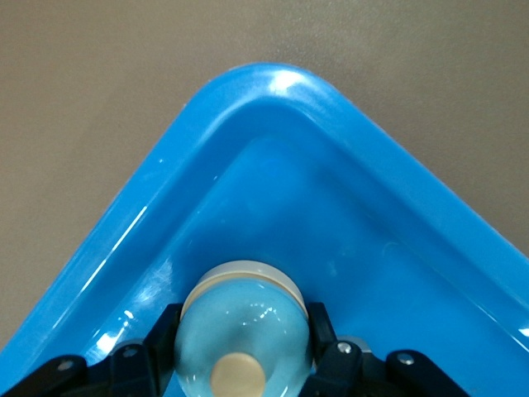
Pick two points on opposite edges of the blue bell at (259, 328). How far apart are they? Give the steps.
Physical size ≈ 5.2 cm
Endpoints: (178, 328), (308, 328)
Size in pixels = 308 - 178 = 130 px
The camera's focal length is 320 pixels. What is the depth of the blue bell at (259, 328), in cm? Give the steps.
Distance from the camera = focal length · physical size / size in pixels = 320 · 5.2 / 130 = 12.8 cm
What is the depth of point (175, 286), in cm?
15.6
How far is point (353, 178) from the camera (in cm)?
13.1
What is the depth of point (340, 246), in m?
0.151
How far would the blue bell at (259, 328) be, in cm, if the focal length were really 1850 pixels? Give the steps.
Distance from the camera = focal length · physical size / size in pixels = 1850 · 5.2 / 130 = 74.0 cm
